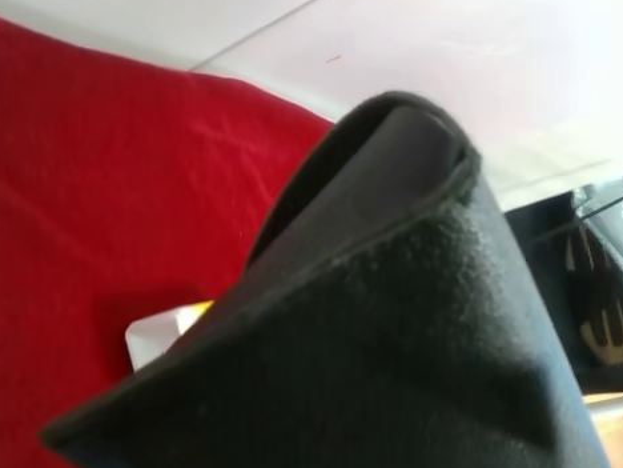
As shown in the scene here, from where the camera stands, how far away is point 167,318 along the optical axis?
395 mm

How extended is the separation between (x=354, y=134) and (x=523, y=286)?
0.04 meters

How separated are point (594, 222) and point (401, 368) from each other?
6.367 ft

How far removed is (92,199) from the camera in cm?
42.4

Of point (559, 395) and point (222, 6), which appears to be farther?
point (222, 6)

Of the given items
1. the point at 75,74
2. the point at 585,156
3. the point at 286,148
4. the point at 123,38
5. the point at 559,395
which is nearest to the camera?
the point at 559,395

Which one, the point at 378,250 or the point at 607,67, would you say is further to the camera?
the point at 607,67

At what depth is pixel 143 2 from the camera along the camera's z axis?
47.3 centimetres

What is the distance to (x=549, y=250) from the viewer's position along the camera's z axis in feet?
6.67

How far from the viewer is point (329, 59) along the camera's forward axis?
60.9 centimetres

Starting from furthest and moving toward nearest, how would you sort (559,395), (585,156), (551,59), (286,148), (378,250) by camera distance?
(585,156)
(551,59)
(286,148)
(559,395)
(378,250)

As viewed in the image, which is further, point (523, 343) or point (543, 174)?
point (543, 174)

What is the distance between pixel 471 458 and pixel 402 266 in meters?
0.04

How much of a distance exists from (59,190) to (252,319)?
1.076 ft

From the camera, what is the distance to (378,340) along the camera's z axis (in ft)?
0.35

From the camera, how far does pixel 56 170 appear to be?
40.9 cm

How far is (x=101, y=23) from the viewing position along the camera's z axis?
1.554ft

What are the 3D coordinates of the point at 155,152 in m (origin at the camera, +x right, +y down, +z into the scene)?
(-0.093, -0.048, 0.480)

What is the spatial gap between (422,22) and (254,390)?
0.53 metres

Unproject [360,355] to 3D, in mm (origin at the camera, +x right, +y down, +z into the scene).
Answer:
(6, 16, 106)

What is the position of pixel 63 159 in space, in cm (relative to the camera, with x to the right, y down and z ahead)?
(-12.8, -3.8, 41.5)

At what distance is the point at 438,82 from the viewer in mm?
710

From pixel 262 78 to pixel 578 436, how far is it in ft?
1.66
